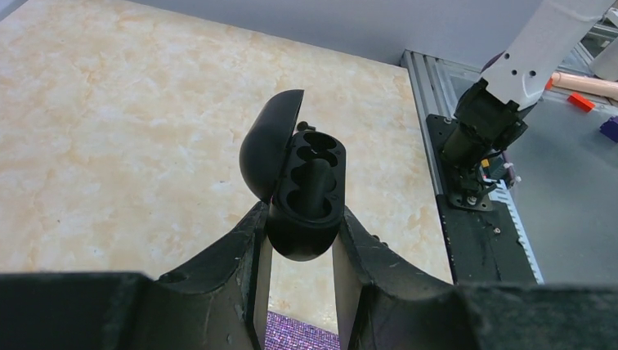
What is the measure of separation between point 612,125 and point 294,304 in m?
0.763

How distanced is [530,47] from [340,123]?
0.896ft

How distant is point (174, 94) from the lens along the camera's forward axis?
20.73 inches

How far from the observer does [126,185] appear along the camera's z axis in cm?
41.5

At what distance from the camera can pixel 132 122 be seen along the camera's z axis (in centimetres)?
47.4

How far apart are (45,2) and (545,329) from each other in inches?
31.56

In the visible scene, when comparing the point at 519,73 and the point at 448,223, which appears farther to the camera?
the point at 448,223

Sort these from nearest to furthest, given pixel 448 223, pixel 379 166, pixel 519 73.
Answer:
pixel 519 73
pixel 448 223
pixel 379 166

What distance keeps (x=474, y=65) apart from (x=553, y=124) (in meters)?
0.206

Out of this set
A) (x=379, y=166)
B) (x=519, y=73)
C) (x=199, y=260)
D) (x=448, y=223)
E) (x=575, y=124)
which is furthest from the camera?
(x=575, y=124)

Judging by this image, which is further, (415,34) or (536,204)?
(415,34)

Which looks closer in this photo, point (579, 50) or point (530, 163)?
point (530, 163)

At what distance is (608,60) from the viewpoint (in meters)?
0.896

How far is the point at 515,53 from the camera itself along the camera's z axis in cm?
41.8

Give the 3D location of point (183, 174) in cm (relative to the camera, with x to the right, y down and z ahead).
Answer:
(-15.9, -0.1, 44.3)

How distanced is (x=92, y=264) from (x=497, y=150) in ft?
1.698

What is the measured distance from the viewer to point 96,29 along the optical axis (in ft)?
1.896

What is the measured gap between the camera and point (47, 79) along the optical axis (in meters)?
0.485

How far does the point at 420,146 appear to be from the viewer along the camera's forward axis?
588 millimetres

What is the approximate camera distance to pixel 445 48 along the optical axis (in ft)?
2.531

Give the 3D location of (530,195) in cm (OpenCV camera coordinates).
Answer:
(35.6, 3.2, 57.2)

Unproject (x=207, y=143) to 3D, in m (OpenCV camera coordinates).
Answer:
(-0.140, -0.043, 0.483)

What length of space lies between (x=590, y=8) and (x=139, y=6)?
69.1cm
